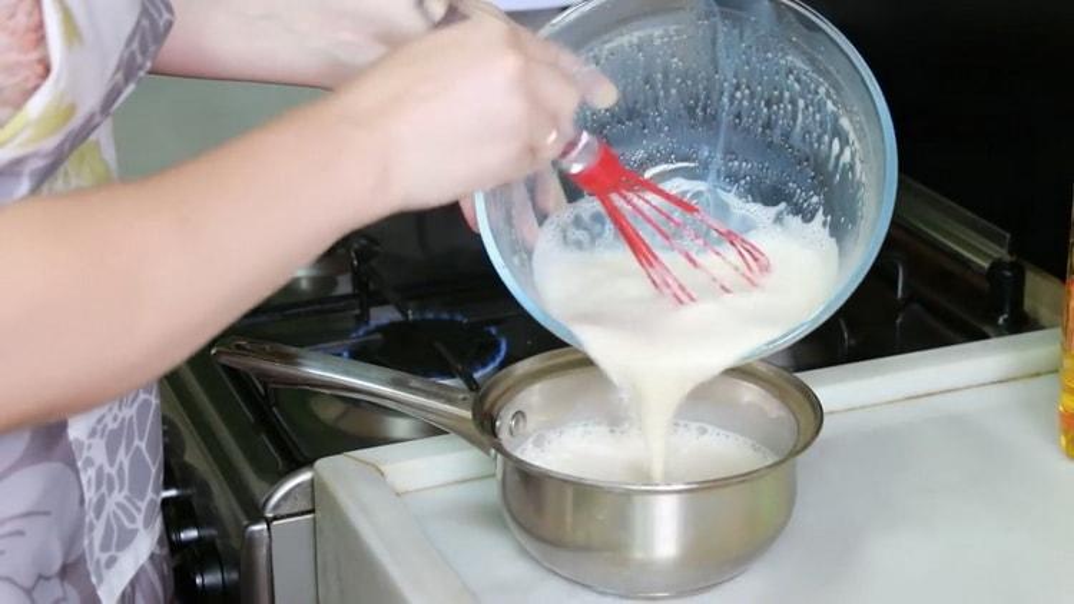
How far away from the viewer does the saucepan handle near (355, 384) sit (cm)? It's 115.8 centimetres away.
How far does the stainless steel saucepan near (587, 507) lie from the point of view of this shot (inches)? Depth: 42.4 inches.
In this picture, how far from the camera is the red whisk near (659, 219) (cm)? Close to 117.7 centimetres.
